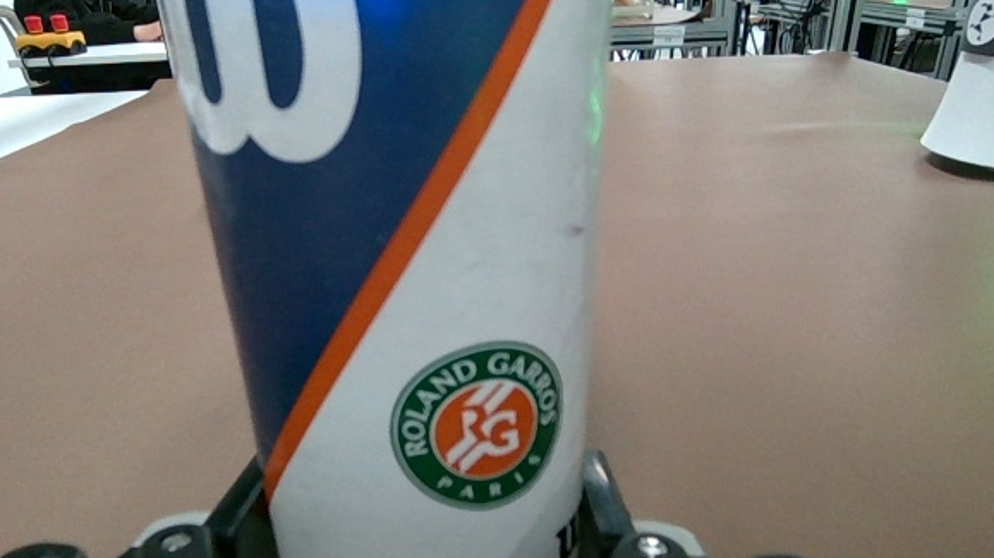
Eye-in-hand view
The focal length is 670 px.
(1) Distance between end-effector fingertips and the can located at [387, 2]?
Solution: 128mm
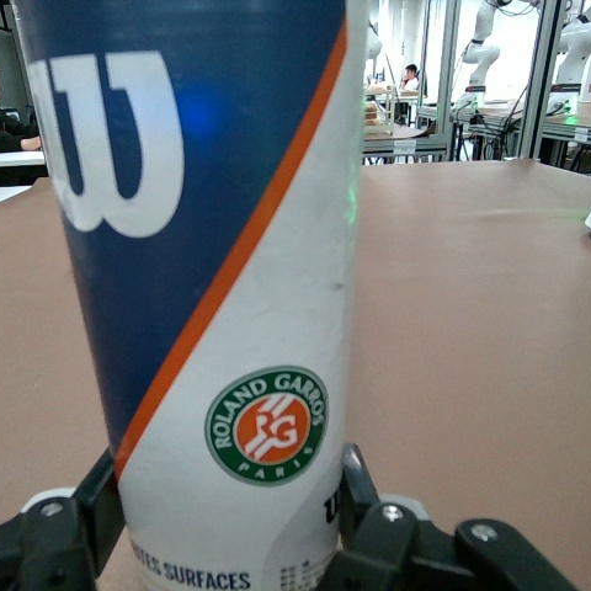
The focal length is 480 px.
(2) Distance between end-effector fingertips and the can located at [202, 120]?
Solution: 127mm
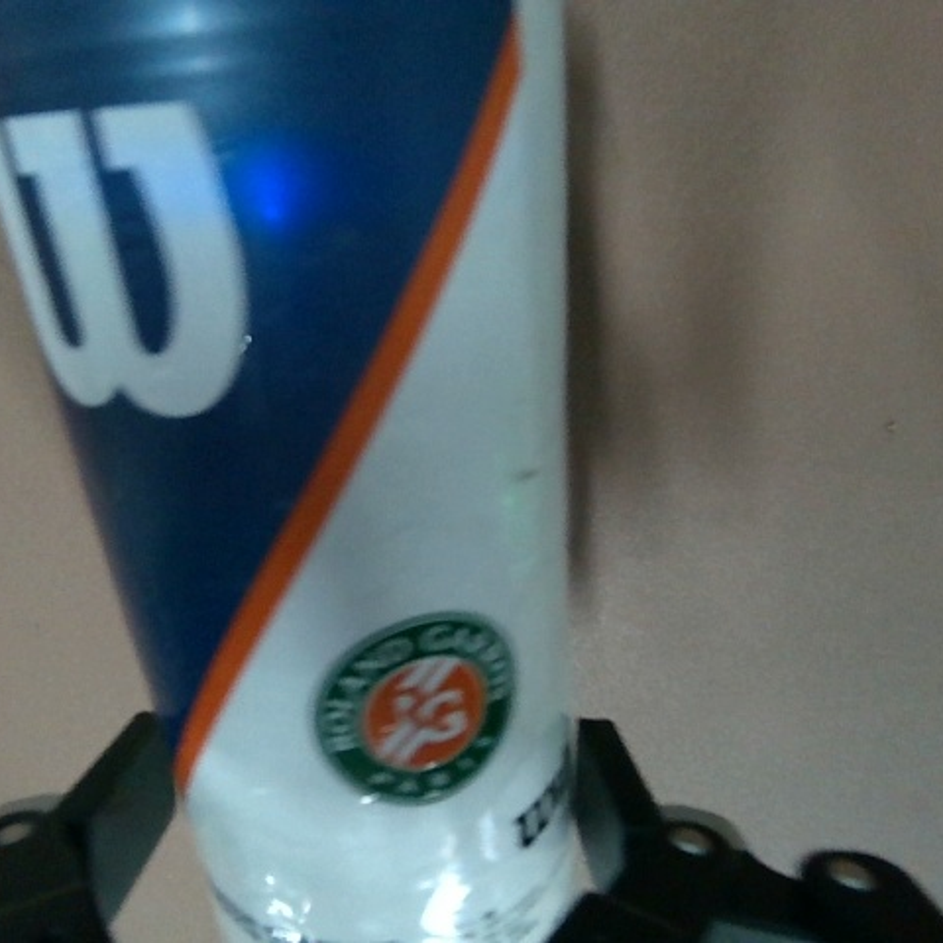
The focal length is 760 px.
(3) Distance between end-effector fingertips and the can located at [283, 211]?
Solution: 128mm
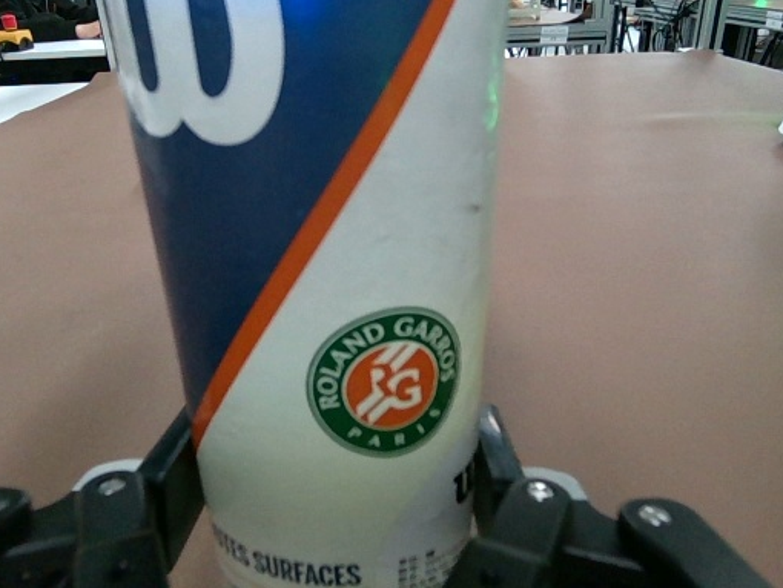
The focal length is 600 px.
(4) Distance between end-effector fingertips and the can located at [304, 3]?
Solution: 125mm
